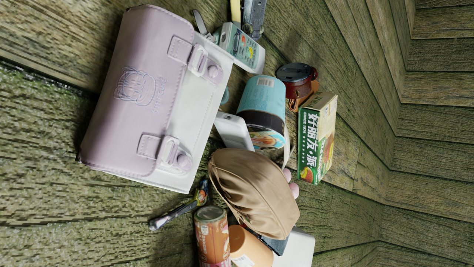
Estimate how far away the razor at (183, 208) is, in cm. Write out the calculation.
Edges: (150, 230), (208, 185)
Real size across the view ≈ 11.9 cm
Size in pixels = √((208 - 150)² + (230 - 185)²) = 73 px
Focal length ≈ 340 px
Depth = focal length · real size / size in pixels = 340 · 11.9 / 73 = 55.4 cm
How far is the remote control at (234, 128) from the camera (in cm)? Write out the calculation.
Edges: (218, 111), (254, 151)
Real size across the view ≈ 9.4 cm
Size in pixels = √((254 - 218)² + (151 - 111)²) = 54 px
Depth = focal length · real size / size in pixels = 340 · 9.4 / 54 = 59.2 cm
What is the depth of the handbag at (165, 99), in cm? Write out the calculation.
Edges: (183, 17), (129, 179)
Real size across the view ≈ 21.5 cm
Size in pixels = √((183 - 129)² + (179 - 17)²) = 171 px
Depth = focal length · real size / size in pixels = 340 · 21.5 / 171 = 42.7 cm
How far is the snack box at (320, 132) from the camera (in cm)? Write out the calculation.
Edges: (319, 90), (311, 184)
Real size across the view ≈ 25.6 cm
Size in pixels = √((319 - 311)² + (184 - 90)²) = 94 px
Depth = focal length · real size / size in pixels = 340 · 25.6 / 94 = 92.6 cm
